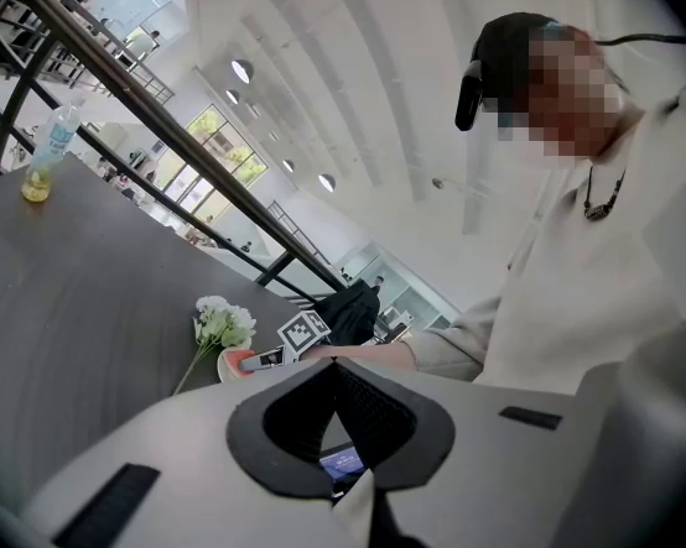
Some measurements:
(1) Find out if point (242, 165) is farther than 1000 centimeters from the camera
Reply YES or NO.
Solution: NO
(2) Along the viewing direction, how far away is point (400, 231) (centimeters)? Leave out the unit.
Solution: 429.1
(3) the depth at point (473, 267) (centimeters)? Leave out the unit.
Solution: 323.9
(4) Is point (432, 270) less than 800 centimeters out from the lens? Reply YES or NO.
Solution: YES
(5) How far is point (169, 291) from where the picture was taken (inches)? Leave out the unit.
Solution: 13.4
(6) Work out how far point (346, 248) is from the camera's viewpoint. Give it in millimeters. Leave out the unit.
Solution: 4937
